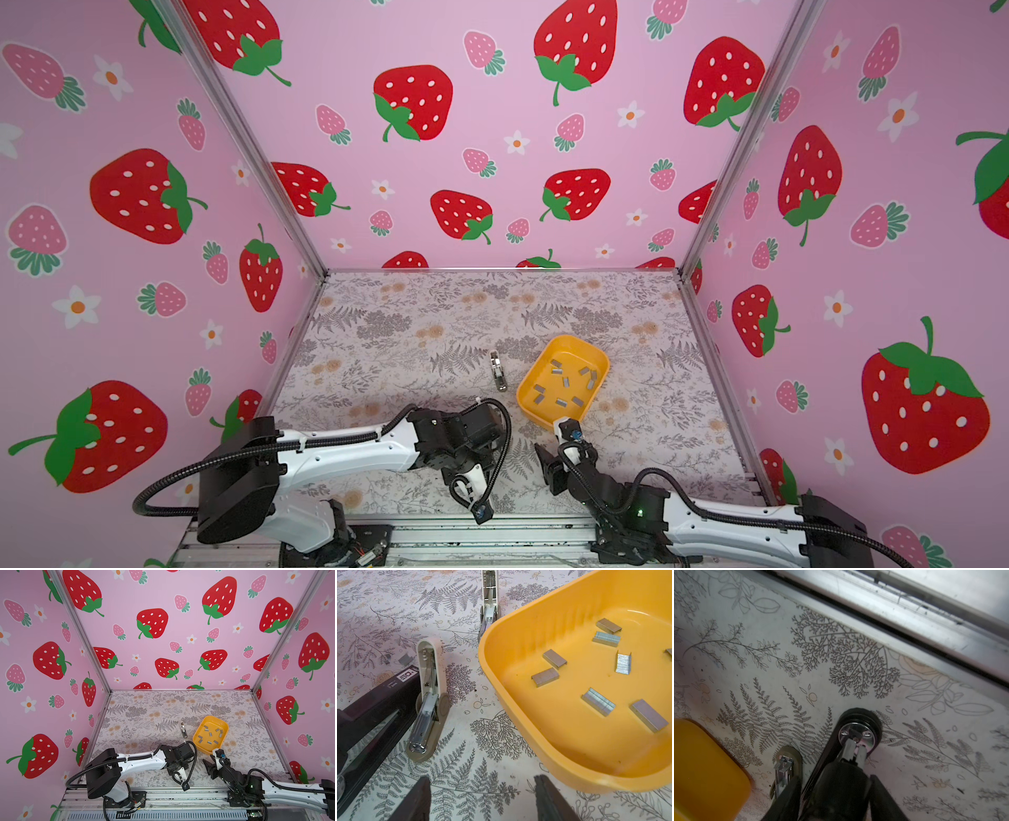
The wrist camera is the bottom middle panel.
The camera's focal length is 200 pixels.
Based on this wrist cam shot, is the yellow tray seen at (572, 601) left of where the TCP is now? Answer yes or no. no
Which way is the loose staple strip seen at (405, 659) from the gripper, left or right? left
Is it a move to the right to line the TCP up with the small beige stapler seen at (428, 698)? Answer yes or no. no
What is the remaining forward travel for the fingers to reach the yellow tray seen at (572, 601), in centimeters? 17.6
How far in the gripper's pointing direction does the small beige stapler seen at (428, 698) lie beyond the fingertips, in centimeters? 11.6
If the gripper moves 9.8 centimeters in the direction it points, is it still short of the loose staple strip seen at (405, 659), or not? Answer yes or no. yes
